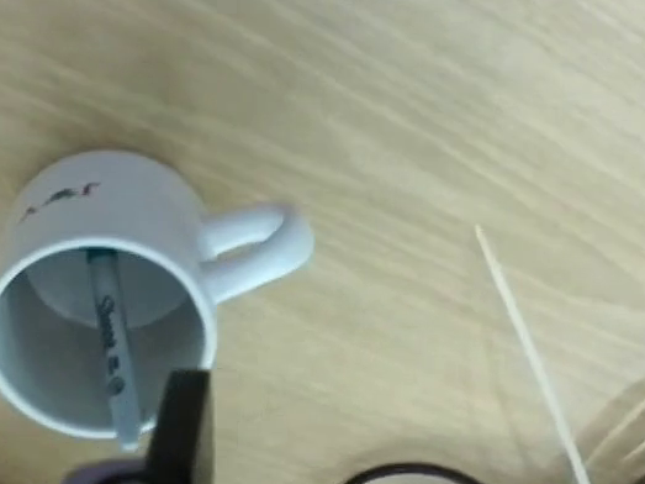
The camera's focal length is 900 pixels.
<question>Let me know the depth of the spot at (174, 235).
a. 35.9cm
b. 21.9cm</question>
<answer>a</answer>
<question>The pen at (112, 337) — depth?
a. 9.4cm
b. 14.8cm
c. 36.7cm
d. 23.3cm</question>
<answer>c</answer>
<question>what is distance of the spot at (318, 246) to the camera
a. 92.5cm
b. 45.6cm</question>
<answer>b</answer>
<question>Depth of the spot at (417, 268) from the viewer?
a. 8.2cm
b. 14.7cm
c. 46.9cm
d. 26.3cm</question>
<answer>c</answer>
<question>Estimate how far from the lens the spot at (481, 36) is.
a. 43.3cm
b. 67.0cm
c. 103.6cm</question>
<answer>a</answer>
